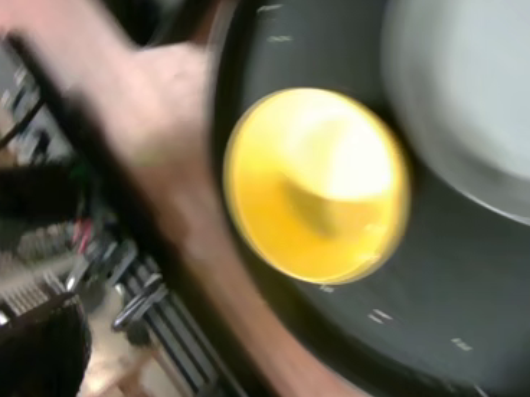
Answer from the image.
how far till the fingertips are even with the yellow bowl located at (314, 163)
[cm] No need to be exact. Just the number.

23

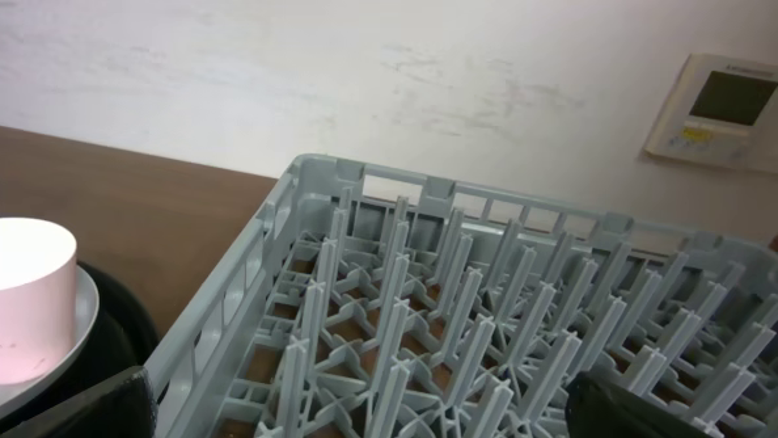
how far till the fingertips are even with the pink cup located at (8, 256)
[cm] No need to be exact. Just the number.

17

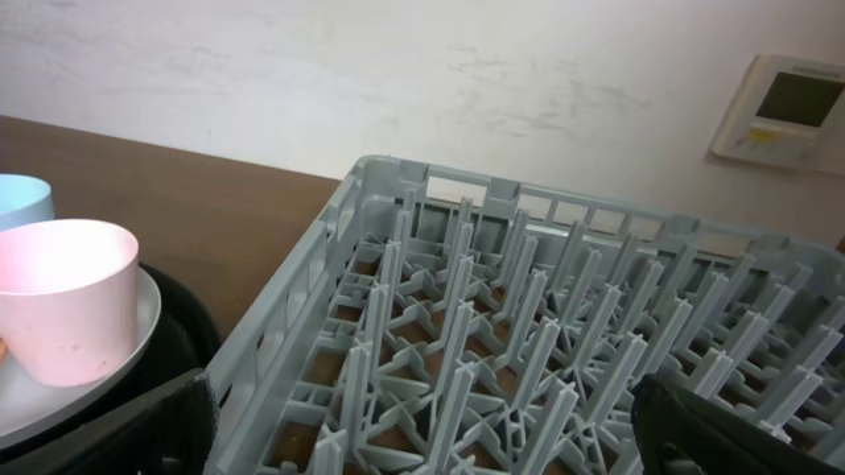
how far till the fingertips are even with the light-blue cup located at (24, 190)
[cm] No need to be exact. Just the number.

21

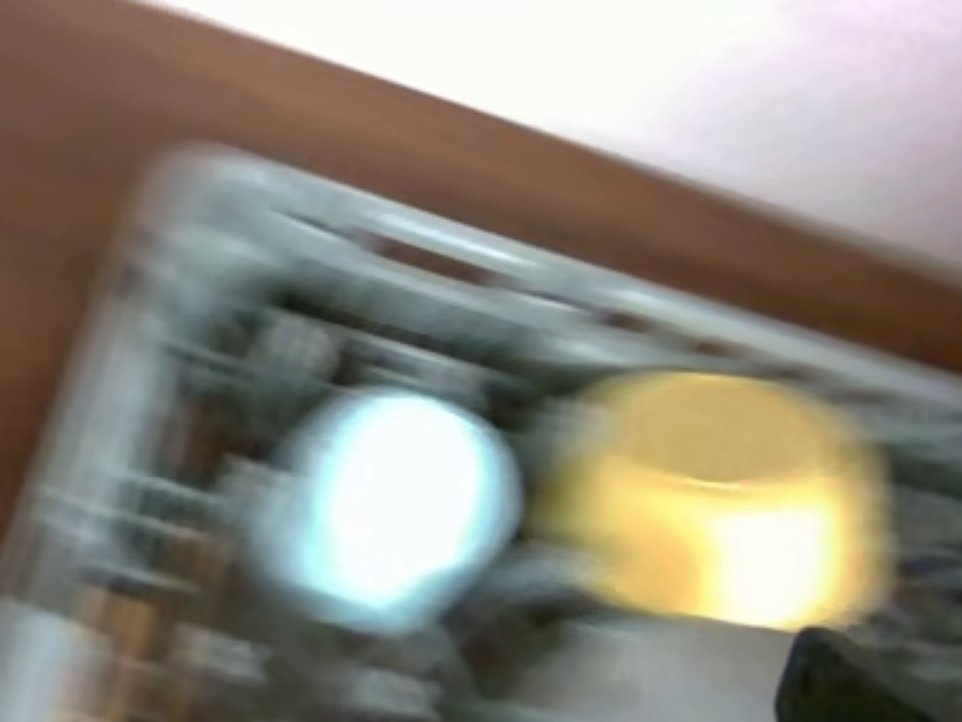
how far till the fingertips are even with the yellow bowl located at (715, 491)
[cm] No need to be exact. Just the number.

17

